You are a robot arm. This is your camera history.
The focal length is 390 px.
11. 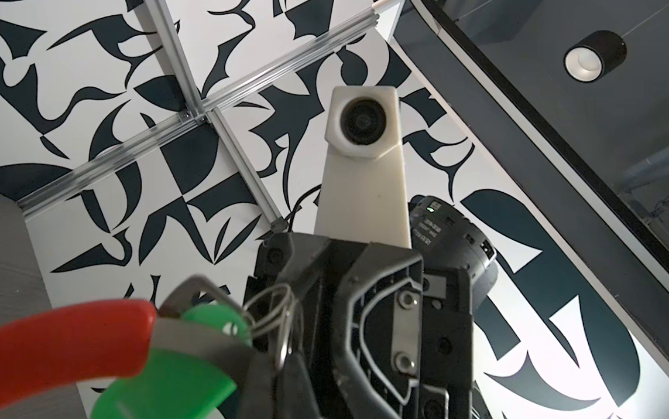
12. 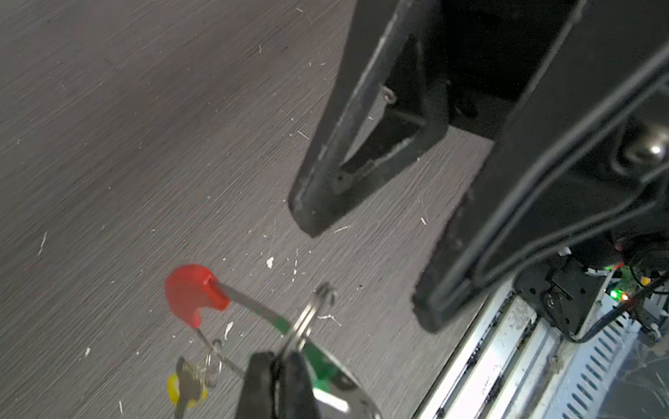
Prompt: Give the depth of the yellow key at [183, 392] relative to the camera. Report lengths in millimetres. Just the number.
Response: 368

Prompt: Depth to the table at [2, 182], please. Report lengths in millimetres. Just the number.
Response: 386

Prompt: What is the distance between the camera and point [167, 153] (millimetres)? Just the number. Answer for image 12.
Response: 440

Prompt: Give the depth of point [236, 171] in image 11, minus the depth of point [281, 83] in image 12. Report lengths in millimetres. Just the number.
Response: 367

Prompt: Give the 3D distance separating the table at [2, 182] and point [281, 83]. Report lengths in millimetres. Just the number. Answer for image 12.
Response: 349

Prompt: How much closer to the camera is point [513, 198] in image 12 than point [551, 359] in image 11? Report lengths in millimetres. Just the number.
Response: 769

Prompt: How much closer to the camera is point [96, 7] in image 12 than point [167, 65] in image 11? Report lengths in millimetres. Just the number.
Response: 231

